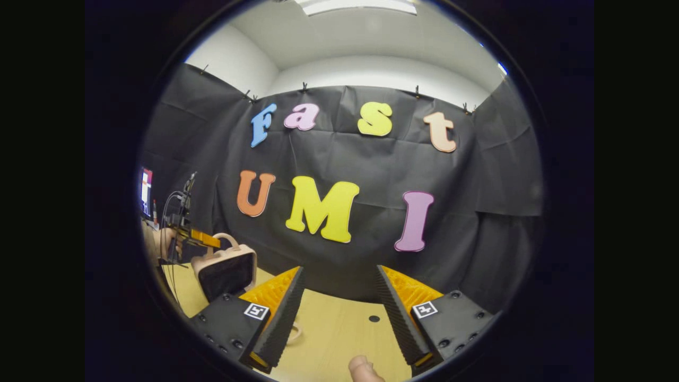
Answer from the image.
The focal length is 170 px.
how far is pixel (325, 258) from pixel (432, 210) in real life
57.2 centimeters.

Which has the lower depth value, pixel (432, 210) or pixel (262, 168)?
Pixel (432, 210).

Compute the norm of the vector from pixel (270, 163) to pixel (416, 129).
90.2 centimeters.

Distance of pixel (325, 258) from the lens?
83.1 centimeters.

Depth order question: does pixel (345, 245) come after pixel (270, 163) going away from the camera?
No.

